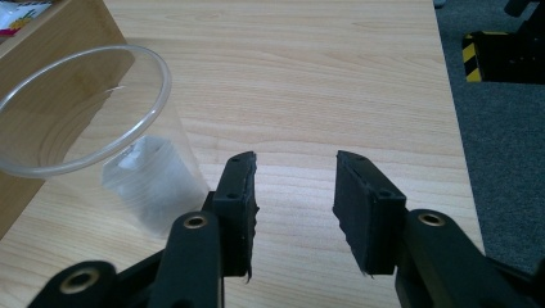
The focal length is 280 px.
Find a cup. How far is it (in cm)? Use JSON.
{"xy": [93, 137], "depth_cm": 14.7}
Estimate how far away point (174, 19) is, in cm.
32.9
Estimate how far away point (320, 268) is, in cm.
15.3
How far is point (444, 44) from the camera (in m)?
1.279
